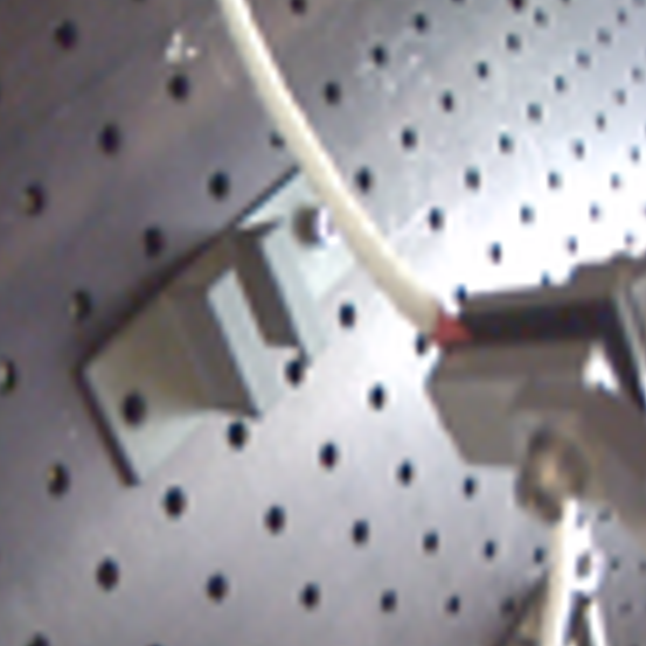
Do you have the black perforated board in sight? (yes/no)
yes
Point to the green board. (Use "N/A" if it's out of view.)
N/A
Find the depth of pixel (x=448, y=260). In mm, please.
Roughly 270 mm from the viewpoint.
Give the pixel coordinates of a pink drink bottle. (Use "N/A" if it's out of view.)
N/A
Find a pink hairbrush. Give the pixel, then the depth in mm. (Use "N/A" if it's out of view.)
N/A
